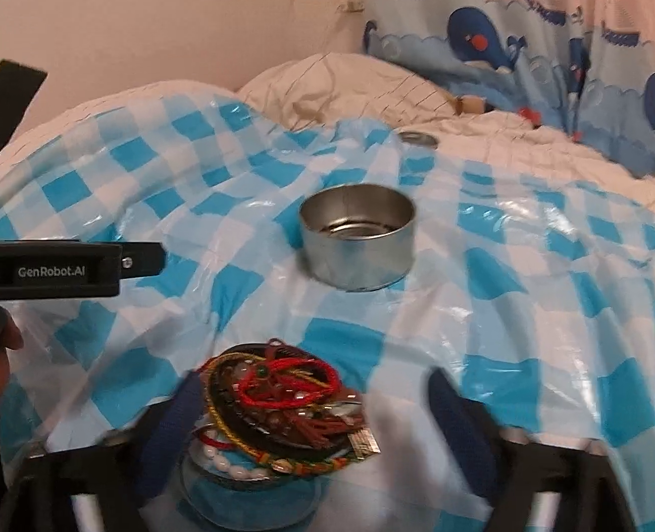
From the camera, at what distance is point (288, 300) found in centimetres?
23.4

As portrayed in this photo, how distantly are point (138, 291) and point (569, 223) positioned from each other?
51.2 centimetres

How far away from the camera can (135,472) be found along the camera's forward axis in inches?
2.18

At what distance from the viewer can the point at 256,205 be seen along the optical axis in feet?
1.034

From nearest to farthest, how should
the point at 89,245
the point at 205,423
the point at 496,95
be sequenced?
1. the point at 89,245
2. the point at 205,423
3. the point at 496,95

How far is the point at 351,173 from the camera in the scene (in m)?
0.381

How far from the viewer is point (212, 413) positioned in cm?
12.1

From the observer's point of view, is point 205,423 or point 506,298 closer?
point 205,423

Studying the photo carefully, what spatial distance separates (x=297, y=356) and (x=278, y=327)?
51mm

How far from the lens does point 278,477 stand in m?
0.118

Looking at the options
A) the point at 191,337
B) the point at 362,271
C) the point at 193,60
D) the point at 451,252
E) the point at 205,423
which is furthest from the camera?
the point at 193,60

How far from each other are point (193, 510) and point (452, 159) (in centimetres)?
62.7

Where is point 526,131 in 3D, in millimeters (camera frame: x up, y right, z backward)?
(401, 576, -704)

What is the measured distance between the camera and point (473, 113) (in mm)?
831

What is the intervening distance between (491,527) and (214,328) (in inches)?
7.70

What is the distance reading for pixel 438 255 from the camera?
0.268 metres

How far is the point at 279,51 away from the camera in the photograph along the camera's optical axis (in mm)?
999

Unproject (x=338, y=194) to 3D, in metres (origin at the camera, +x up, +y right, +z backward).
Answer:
(0.071, 0.011, -0.299)

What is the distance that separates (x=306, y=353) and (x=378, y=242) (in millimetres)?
96

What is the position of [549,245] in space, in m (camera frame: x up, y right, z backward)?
(0.029, 0.252, -0.286)

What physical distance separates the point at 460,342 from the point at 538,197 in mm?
295
